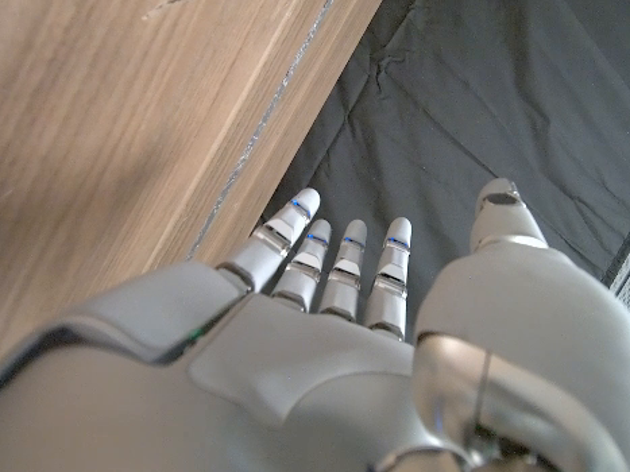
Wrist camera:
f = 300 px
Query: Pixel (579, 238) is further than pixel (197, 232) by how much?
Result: 29.1 cm.
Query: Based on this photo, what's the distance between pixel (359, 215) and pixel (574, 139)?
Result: 54.6 cm.
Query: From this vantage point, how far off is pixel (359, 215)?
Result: 62.2 cm.
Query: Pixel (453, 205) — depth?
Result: 62.9 cm.
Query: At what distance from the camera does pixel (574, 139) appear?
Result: 63.1 cm.
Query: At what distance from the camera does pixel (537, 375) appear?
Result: 3.9 cm.
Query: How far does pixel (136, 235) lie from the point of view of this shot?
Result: 24.6 cm.
